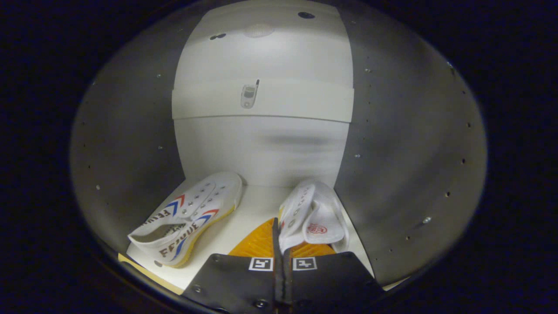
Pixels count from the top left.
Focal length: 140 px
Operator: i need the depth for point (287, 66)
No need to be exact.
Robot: 18 centimeters.
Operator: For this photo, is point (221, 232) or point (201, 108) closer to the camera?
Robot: Point (221, 232).
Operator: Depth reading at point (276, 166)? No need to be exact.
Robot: 26 centimeters.
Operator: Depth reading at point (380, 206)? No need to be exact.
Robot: 13 centimeters.
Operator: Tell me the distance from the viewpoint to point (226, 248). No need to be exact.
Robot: 13 centimeters.
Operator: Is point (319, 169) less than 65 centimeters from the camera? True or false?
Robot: True.
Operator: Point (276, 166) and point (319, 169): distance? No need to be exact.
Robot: 8 centimeters.
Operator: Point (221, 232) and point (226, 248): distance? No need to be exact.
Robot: 3 centimeters.
